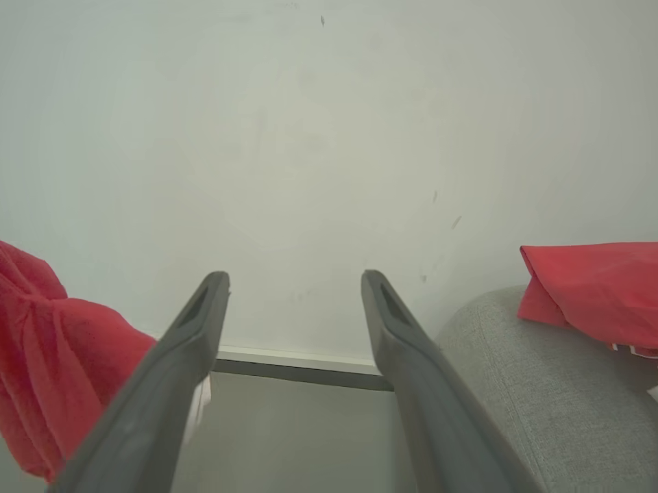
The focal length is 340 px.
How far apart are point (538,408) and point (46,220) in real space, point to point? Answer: 73.5 centimeters.
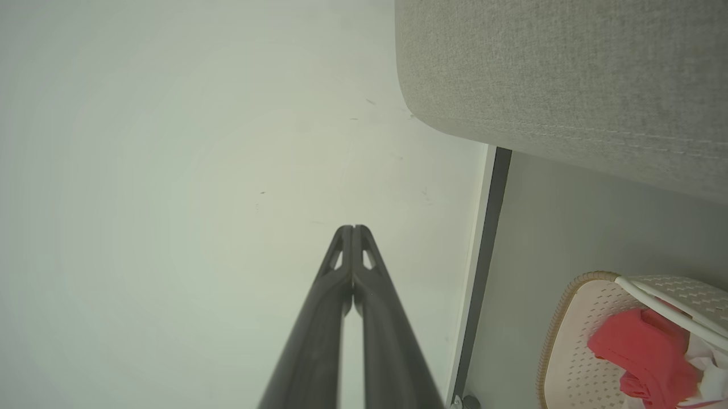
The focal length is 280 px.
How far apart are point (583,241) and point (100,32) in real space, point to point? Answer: 93.3 centimeters.
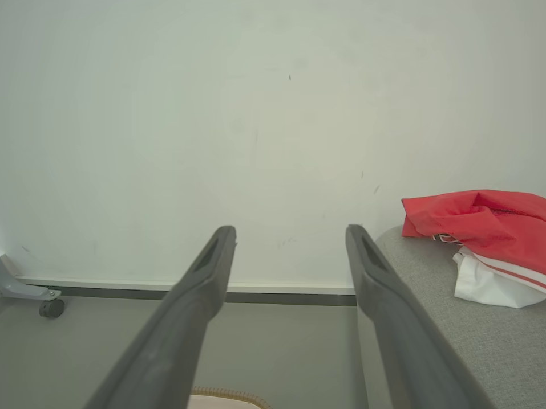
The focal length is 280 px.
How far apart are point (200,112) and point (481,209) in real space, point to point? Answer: 55.1 centimeters.
